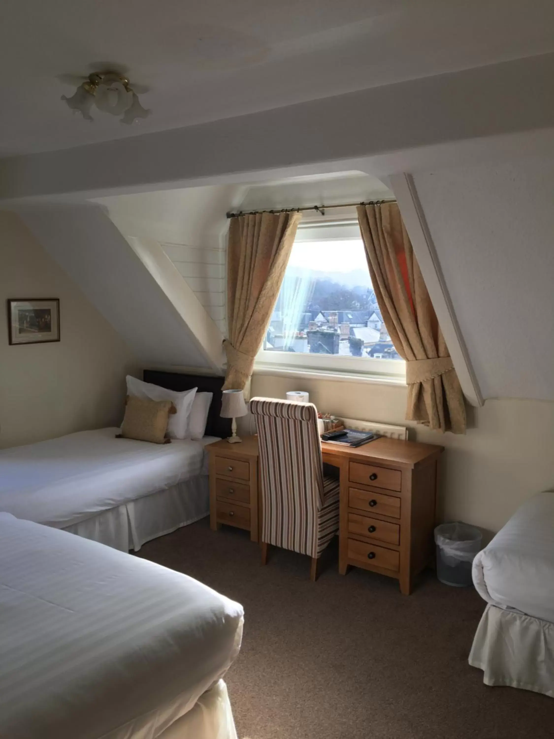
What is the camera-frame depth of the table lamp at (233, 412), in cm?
386.7
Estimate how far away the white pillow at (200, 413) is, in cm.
425.8
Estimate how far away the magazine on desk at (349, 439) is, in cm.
345.7
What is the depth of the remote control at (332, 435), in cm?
351.4
